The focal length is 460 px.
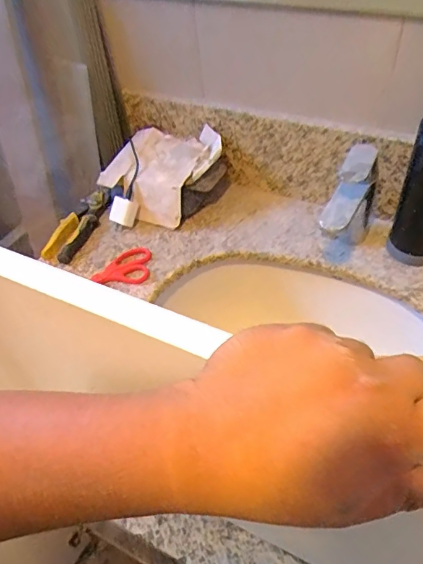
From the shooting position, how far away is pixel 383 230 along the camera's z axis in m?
0.75

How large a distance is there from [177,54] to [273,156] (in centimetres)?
42.2

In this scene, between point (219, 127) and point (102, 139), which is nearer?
point (219, 127)

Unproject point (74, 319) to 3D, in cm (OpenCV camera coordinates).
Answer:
(-8.7, 2.4, 29.1)

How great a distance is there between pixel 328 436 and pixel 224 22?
731 mm

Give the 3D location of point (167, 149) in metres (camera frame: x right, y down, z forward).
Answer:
(-0.080, -0.241, 0.830)

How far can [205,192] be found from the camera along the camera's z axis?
800 mm

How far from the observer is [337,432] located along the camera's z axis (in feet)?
0.62

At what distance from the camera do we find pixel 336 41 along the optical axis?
0.85 metres

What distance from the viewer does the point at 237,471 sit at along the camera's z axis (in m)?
0.19

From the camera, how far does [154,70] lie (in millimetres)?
1057

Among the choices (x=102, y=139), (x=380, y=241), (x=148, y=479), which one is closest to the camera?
(x=148, y=479)

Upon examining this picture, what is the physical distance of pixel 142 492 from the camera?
0.652 ft

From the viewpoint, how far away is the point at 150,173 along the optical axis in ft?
2.62

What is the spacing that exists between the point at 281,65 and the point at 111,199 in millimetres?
407

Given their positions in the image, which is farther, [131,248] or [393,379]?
[131,248]

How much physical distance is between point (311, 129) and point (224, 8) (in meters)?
0.23

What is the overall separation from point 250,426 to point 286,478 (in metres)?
0.03

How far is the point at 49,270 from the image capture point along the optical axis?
0.30 metres

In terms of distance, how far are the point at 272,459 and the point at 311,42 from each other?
0.84 meters

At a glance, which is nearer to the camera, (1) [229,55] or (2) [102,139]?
(1) [229,55]

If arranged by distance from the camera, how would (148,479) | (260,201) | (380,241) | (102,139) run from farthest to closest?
1. (102,139)
2. (260,201)
3. (380,241)
4. (148,479)

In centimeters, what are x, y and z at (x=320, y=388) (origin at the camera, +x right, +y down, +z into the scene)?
(4.8, 4.6, 19.7)
